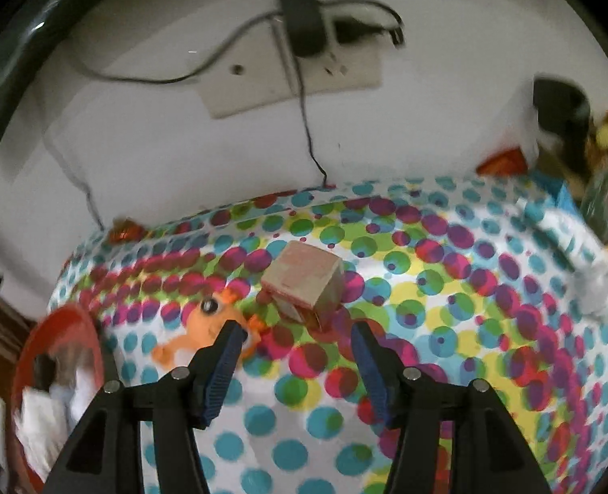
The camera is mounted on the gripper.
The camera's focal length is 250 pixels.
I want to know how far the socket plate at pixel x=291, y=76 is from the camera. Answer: 7.3 in.
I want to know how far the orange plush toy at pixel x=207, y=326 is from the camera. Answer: 5.9 in.
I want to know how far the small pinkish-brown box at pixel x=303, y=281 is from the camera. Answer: 6.2 in.
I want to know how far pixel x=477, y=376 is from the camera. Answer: 4.9 in.
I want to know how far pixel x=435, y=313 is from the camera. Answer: 6.5 in.
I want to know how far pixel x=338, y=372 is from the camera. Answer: 6.1 in.
